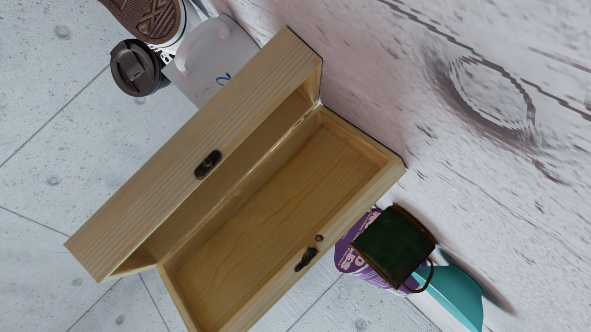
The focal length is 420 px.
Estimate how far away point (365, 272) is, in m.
0.66
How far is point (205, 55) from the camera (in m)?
0.45
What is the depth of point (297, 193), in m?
0.68
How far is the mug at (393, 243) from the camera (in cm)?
55.8
